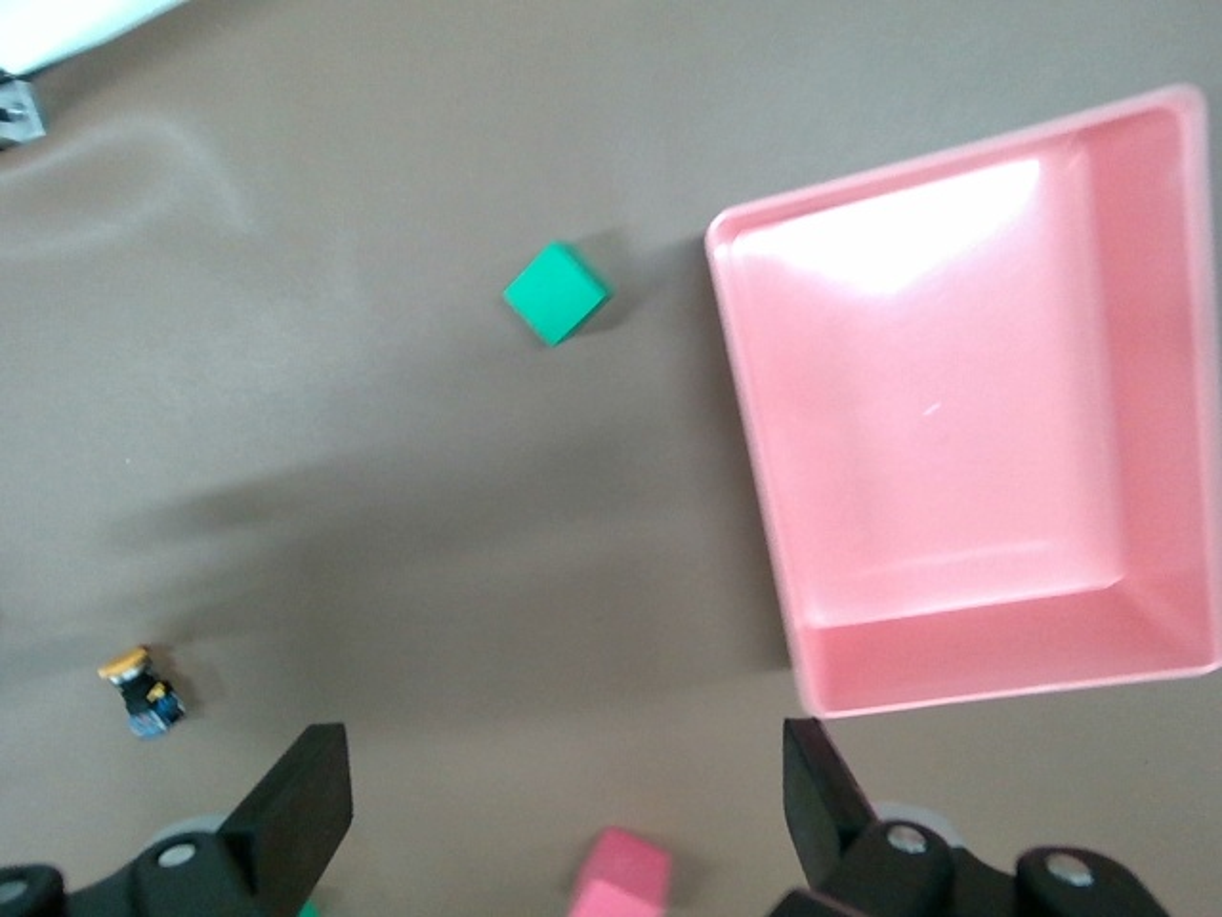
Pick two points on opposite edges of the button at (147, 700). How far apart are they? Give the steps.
Real size ≈ 8.0 cm
Edge pixels: (121, 655), (166, 731)
Apparent size = √((166 - 121)² + (731 - 655)²) = 88 px
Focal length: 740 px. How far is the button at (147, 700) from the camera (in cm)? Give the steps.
Depth = focal length × real size / apparent size = 740 × 8.0 / 88 = 67.3 cm
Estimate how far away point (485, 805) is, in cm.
66.6
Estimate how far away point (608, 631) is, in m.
0.597
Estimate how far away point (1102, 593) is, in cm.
51.9
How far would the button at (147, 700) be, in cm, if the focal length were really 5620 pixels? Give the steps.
Depth = focal length × real size / apparent size = 5620 × 8.0 / 88 = 510.9 cm
